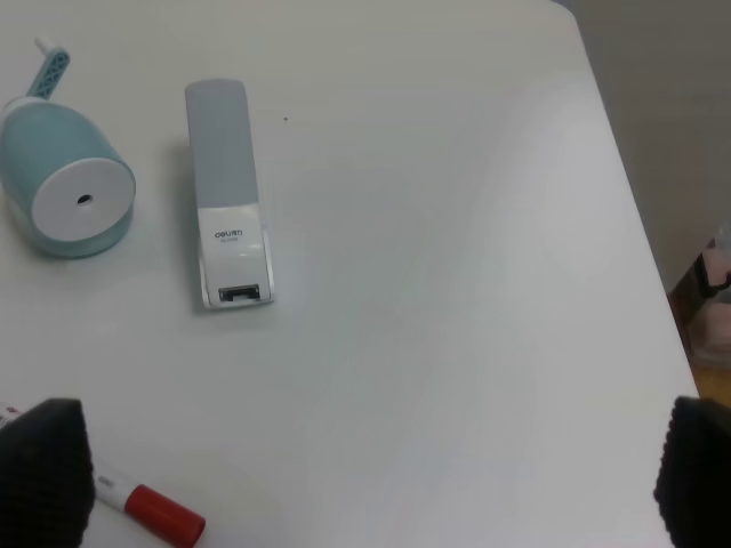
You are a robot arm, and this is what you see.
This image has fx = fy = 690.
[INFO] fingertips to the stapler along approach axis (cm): 29.2
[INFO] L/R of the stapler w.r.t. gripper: left
